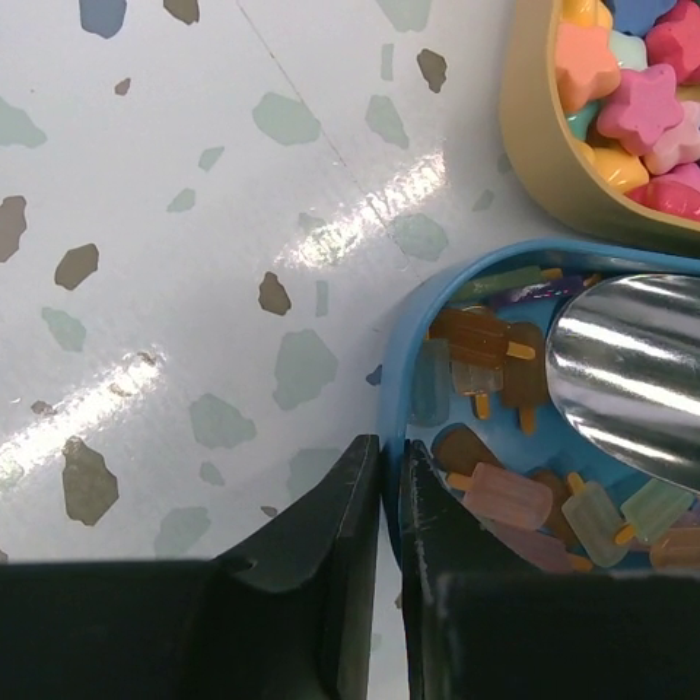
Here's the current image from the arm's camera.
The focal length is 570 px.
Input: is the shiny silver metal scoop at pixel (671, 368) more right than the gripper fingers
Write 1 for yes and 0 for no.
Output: 1
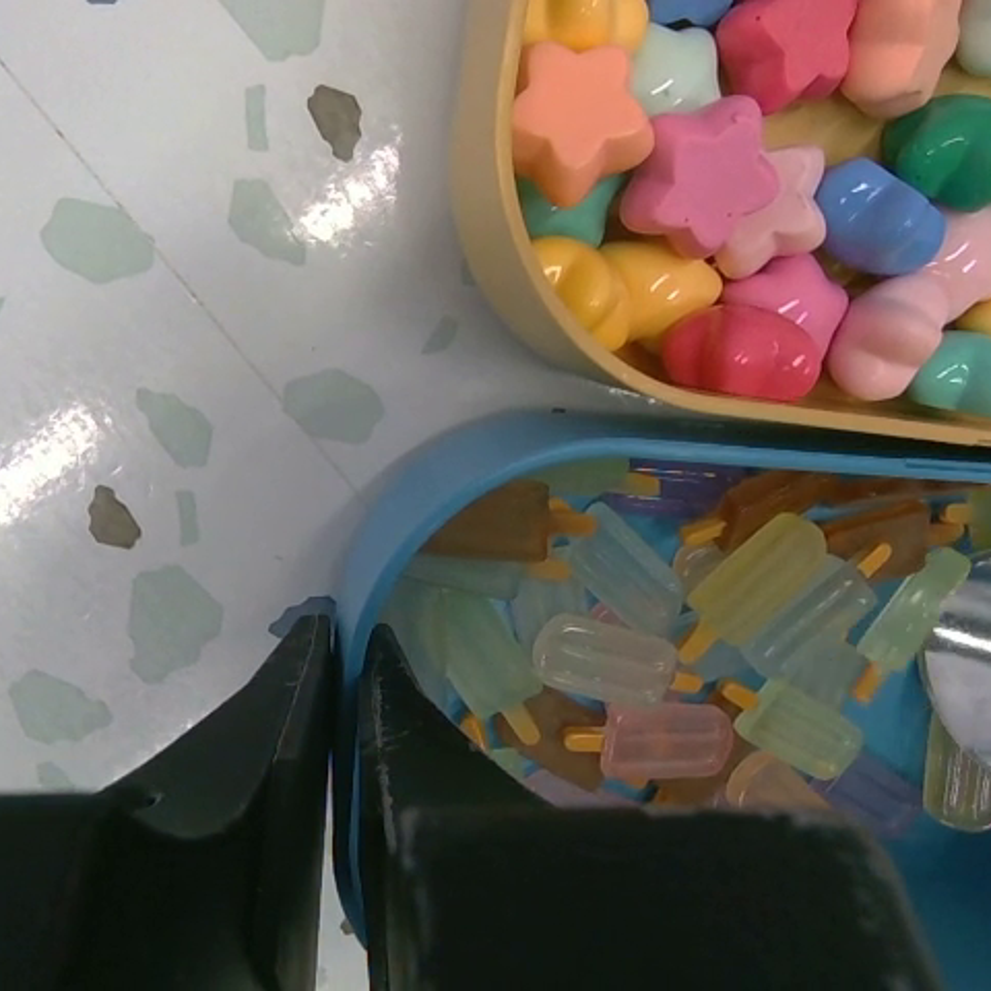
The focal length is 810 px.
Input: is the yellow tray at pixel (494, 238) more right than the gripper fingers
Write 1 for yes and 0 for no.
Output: 1
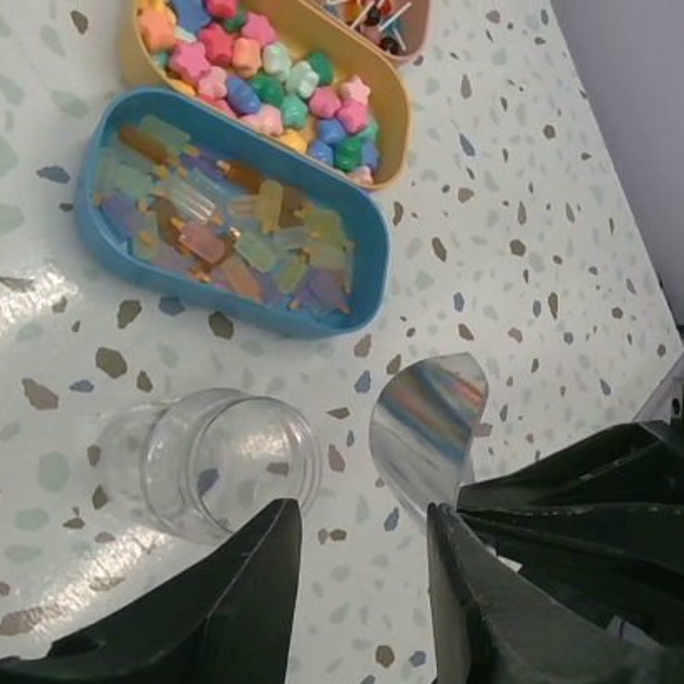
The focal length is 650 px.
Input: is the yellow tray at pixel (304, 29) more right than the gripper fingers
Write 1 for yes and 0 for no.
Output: 0
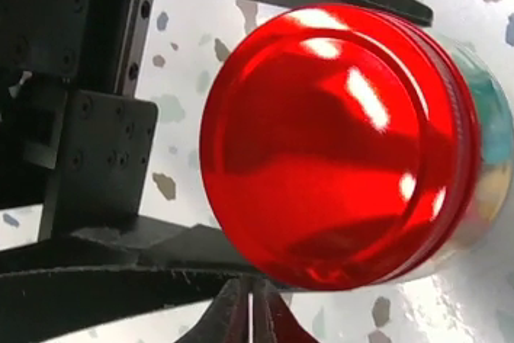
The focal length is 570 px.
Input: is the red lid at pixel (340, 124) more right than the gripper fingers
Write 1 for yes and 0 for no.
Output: 1
